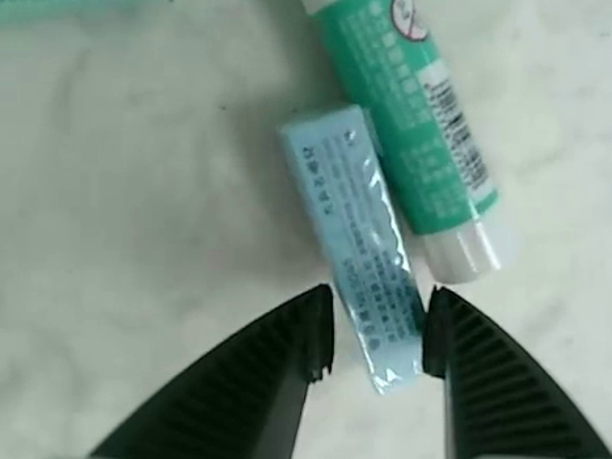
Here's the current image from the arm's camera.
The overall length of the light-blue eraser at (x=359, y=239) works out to 2.5 inches.
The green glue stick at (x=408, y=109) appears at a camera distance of 5.0 inches.
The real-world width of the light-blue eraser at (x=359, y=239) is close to 0.7 inches.
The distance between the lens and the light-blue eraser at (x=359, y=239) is 5.0 inches.
